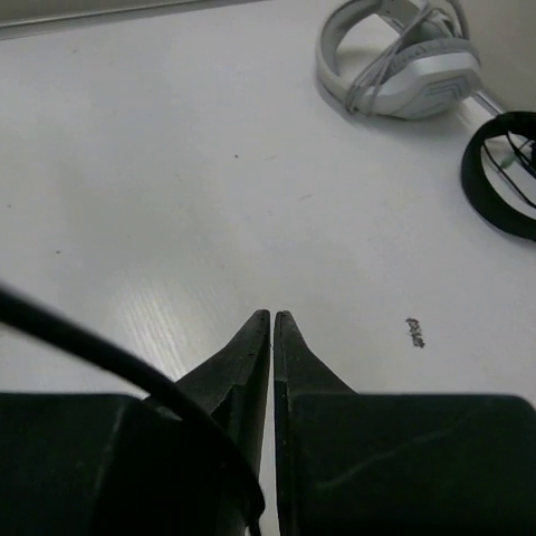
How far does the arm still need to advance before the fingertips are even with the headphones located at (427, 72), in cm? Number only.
38.0

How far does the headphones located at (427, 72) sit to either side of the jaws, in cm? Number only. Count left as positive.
-15.2

